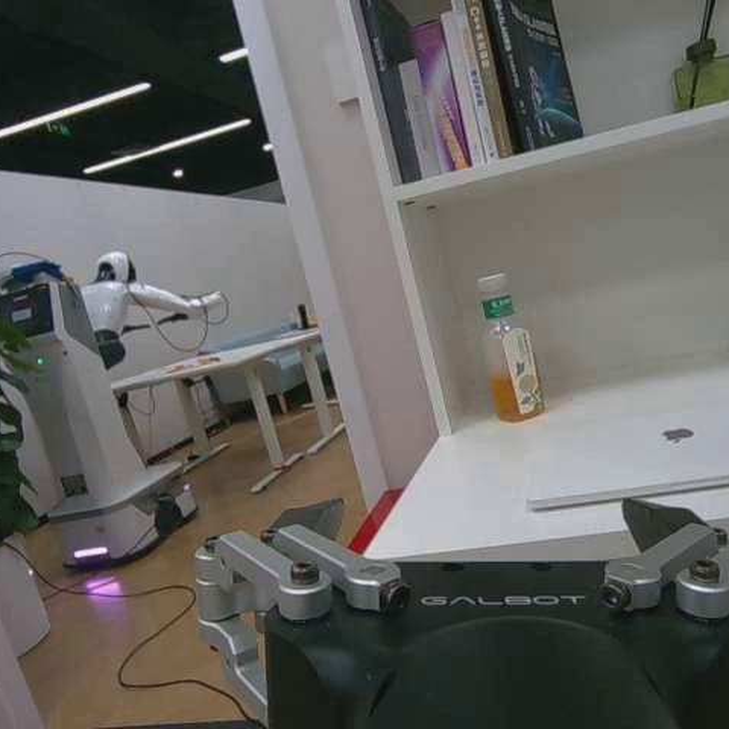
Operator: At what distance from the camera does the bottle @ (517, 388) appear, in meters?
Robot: approximately 0.801 meters
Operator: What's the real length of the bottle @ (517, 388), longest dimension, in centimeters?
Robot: approximately 19.5 centimeters
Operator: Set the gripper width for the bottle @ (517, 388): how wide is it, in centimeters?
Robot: approximately 6.3 centimeters
